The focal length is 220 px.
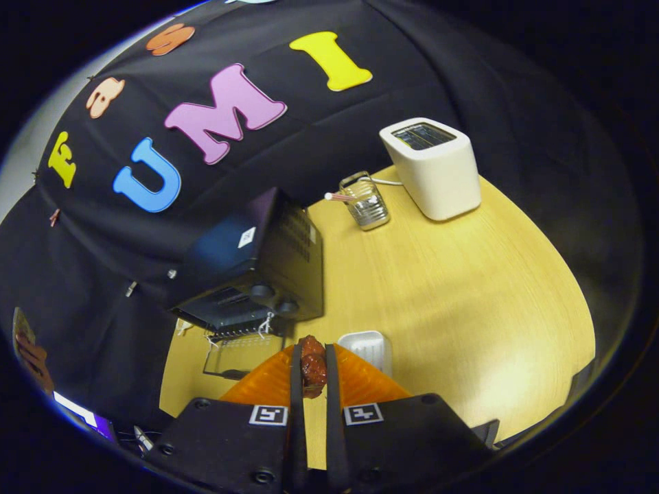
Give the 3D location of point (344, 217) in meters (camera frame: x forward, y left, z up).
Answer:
(0.582, -0.041, 0.087)

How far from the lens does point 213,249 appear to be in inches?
16.56

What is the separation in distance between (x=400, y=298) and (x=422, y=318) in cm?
5.9

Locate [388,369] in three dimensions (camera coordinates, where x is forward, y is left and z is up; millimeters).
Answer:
(272, -90, -201)

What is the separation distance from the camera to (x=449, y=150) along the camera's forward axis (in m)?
0.270

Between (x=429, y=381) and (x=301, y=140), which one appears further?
(x=301, y=140)

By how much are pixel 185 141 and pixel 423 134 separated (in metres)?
0.740

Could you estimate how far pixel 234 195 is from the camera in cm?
78.9

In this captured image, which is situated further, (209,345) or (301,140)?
(301,140)

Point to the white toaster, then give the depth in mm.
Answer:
(434, 168), 296 mm

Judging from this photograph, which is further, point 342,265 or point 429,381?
point 342,265

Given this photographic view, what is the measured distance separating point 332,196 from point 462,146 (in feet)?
0.902

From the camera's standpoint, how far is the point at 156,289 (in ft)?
3.315

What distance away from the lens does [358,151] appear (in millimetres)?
711

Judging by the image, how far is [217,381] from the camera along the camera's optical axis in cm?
43.1

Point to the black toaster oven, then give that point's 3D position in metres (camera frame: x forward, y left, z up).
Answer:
[260, 264], at (0.299, 0.095, -0.027)

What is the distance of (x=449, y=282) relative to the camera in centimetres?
32.2

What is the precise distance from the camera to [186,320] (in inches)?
17.14

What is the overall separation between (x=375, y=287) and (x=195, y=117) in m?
0.796

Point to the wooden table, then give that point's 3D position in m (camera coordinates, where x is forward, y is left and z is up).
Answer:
[449,288], at (0.317, -0.192, -0.073)
